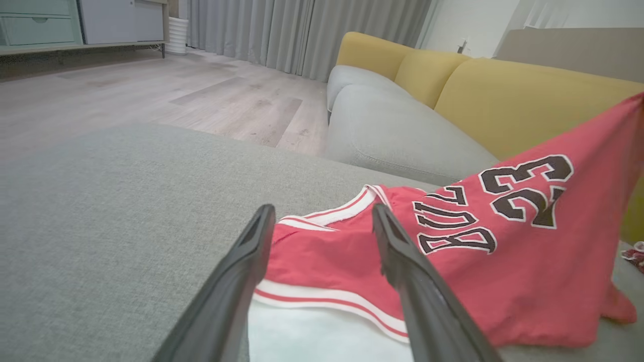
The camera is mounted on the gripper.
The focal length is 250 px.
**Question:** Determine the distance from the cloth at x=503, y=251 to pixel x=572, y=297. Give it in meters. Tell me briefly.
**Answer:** Around 0.074 m, point to point.

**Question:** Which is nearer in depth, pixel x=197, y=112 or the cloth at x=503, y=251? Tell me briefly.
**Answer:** Pretty sure it's the cloth at x=503, y=251.

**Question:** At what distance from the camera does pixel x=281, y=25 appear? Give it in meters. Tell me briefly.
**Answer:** Pixel x=281, y=25 sits about 3.142 m away.

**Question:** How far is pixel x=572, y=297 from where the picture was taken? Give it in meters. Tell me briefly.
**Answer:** Maybe 0.203 m.

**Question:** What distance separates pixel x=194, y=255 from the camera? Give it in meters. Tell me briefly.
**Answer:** 0.195 m or so.

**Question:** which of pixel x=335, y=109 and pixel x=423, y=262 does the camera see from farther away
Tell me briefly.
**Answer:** The more distant is pixel x=335, y=109.

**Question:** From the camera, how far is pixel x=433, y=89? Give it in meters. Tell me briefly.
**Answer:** 1.577 m from the camera.

